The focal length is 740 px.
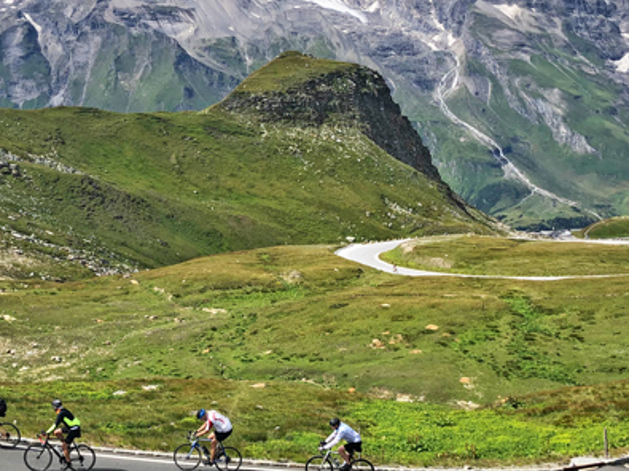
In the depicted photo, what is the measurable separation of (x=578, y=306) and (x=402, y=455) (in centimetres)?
4881

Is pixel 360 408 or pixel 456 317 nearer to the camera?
pixel 360 408

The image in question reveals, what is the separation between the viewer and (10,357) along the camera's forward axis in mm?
68780

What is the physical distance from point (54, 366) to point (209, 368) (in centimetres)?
1446

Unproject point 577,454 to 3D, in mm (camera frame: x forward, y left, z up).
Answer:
(36535, -12389, -10394)

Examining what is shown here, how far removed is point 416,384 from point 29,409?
29.1 meters

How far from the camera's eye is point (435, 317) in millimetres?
75241

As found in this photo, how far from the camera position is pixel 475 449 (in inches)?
1483

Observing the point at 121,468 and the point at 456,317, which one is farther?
the point at 456,317

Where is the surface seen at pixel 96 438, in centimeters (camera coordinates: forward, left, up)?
(3715, 1111, -1034)

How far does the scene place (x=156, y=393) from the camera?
53027 millimetres

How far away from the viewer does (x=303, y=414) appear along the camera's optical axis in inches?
1861

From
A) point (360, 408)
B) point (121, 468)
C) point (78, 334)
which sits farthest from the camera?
point (78, 334)

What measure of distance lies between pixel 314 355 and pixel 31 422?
1332 inches

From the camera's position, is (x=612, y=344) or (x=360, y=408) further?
(x=612, y=344)

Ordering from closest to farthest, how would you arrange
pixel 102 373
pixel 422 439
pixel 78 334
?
pixel 422 439
pixel 102 373
pixel 78 334

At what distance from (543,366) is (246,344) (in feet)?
93.6

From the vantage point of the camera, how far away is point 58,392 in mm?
51762

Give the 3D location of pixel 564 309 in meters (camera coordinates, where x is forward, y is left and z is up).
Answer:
(79.98, -25.87, -7.72)

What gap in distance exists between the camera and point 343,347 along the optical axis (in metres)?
70.2

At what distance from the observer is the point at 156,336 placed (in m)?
78.0

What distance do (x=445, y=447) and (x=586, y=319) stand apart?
4127 centimetres

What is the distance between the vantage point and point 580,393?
51239 millimetres
